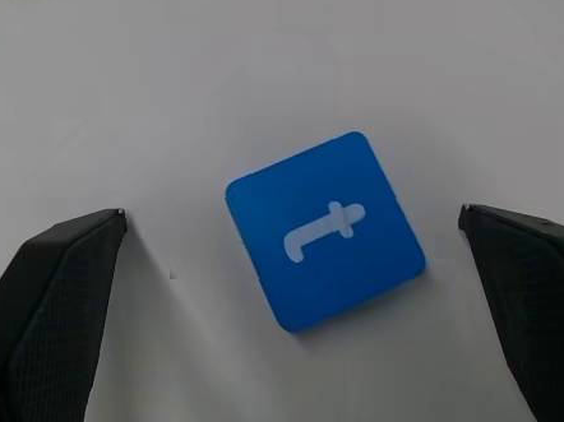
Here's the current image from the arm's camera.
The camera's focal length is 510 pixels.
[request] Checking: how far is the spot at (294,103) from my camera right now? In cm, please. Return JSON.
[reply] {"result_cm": 12.6}
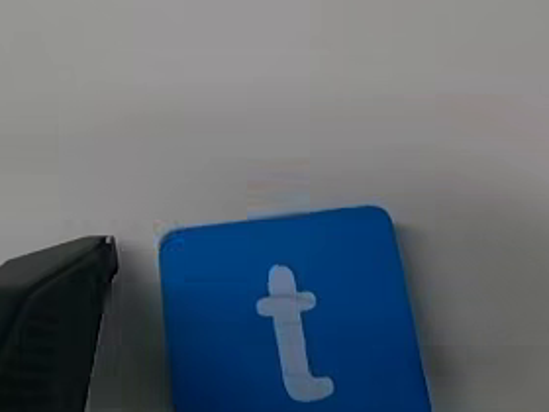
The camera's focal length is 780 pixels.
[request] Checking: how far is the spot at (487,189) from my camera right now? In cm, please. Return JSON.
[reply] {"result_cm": 11.4}
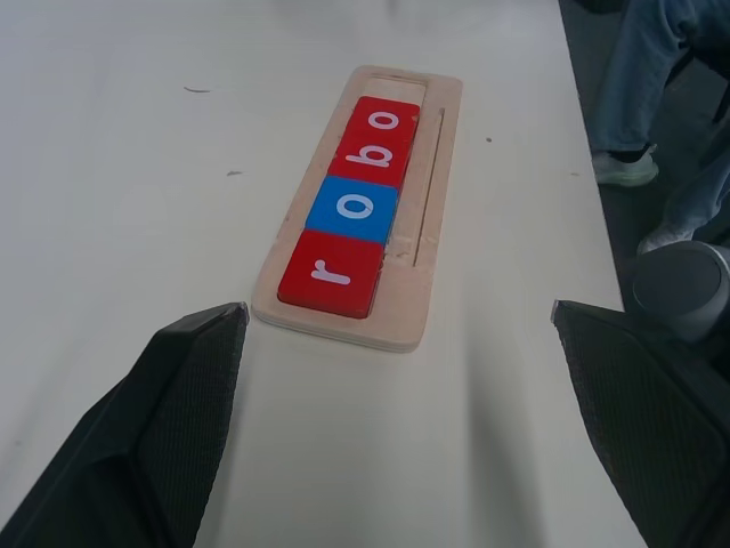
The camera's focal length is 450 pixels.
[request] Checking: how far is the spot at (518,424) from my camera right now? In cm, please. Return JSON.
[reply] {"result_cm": 14.7}
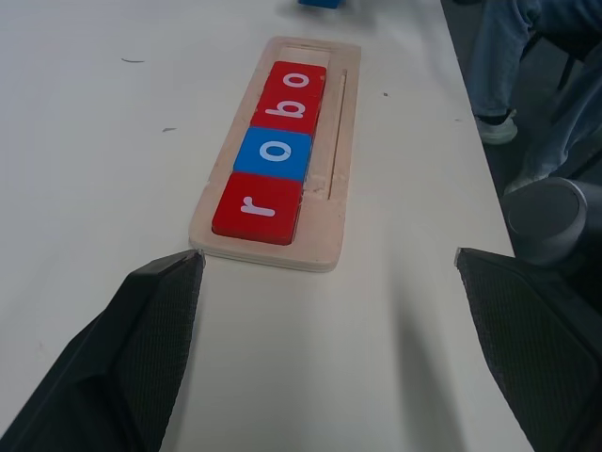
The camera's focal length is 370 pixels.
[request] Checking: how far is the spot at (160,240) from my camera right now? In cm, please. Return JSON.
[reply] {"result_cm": 16.2}
